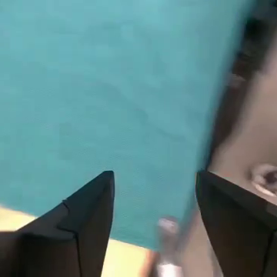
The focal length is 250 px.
end effector line-up move for the towel at (41, 91)	left 8.9 cm, up 2.3 cm
the towel at (41, 91) camera distance	20.7 cm
